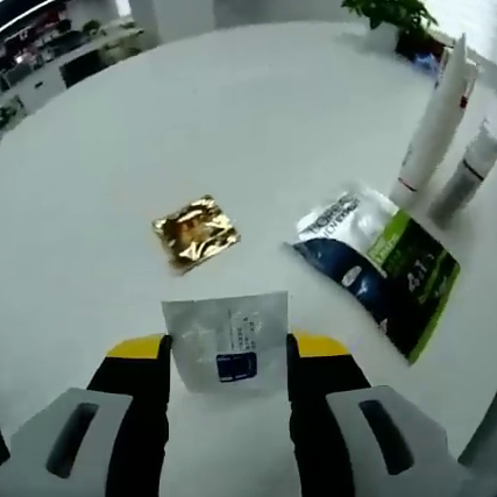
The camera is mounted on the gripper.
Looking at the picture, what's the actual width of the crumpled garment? This photo doesn't show any crumpled garment.
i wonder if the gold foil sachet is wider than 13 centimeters No.
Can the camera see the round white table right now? Yes.
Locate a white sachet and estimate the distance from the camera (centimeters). (228, 340), 12.3 centimeters
